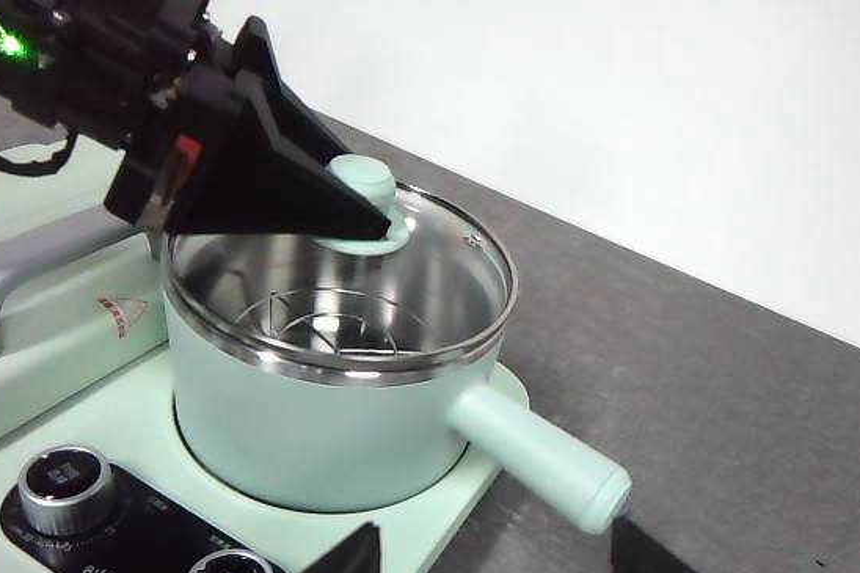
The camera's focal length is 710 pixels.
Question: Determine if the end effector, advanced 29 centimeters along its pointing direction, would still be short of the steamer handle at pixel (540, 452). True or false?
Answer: false

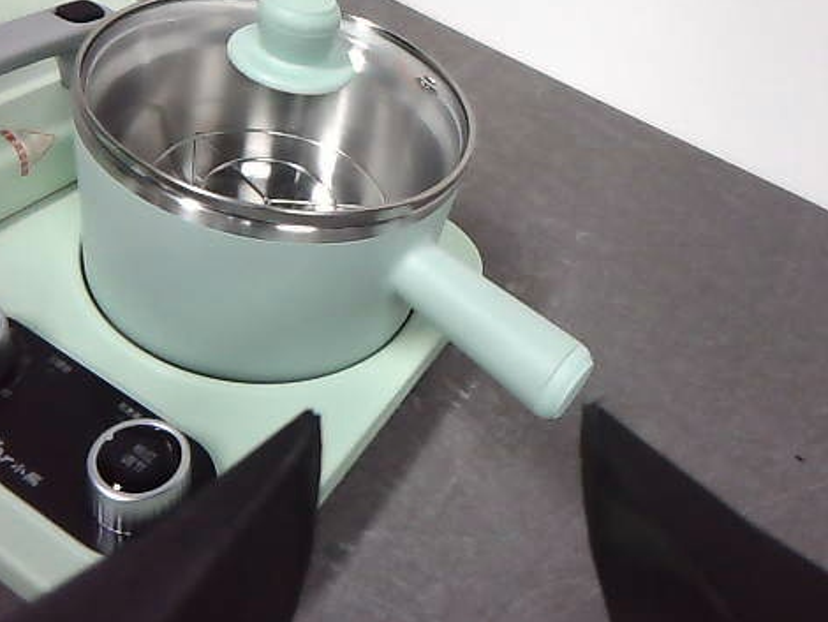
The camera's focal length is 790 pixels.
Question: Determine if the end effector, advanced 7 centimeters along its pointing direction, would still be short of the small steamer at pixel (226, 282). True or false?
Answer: true

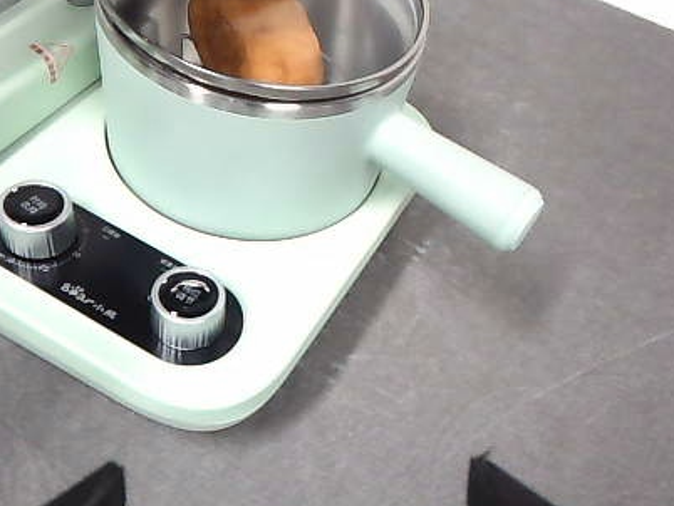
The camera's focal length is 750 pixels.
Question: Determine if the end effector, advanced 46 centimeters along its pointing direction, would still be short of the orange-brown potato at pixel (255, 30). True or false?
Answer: false

